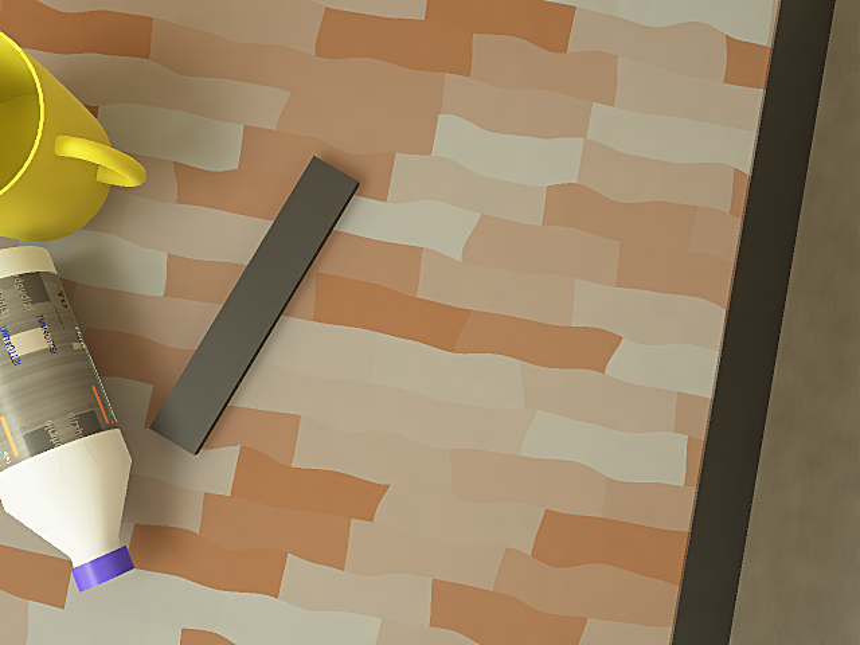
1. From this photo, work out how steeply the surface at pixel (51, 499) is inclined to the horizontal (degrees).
31°
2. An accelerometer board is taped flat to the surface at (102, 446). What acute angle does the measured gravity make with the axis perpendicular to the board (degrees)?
61°
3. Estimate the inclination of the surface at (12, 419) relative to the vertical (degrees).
87°
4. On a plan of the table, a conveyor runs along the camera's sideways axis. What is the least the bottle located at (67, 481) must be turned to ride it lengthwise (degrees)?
67°
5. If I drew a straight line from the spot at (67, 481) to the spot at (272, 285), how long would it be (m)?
0.152 meters
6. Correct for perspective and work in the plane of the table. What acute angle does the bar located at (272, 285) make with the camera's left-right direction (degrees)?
59°
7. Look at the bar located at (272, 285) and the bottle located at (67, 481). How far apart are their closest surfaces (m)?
0.016 meters
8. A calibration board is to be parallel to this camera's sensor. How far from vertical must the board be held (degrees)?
85°
